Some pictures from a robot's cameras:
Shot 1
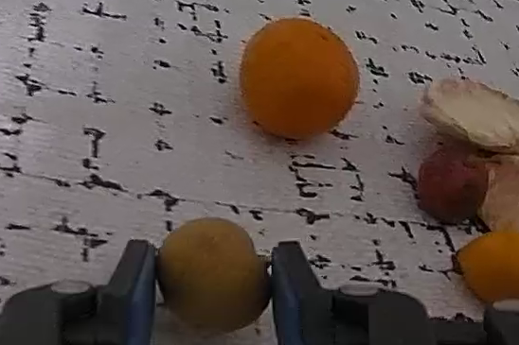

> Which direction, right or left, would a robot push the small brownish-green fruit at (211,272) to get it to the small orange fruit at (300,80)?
Right.
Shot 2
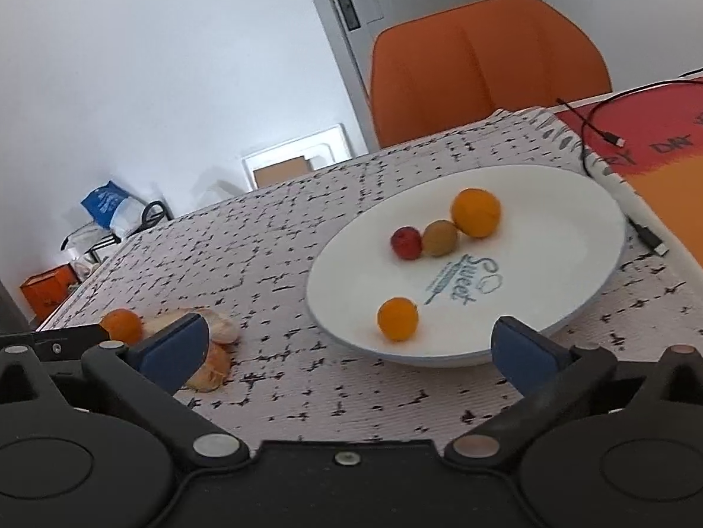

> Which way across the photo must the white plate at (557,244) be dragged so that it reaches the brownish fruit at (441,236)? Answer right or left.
Left.
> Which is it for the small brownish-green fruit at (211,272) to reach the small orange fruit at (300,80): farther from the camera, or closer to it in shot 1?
Farther.
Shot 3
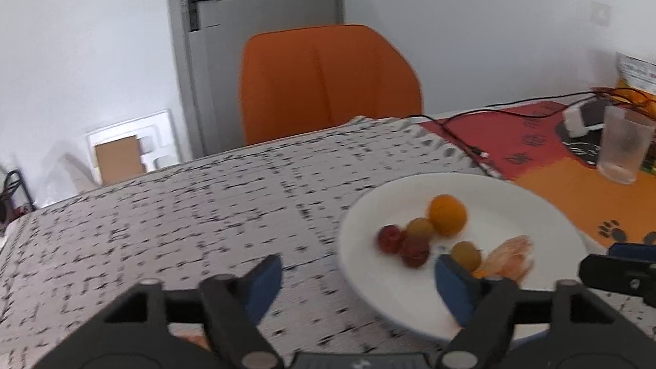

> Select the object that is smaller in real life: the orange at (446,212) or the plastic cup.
The orange.
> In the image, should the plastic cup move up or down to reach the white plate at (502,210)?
Down.
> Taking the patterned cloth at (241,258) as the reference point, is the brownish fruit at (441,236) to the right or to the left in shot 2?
Right.
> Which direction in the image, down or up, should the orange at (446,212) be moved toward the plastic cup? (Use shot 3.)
Up.
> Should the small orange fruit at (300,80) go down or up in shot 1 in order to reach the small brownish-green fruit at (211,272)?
Down.
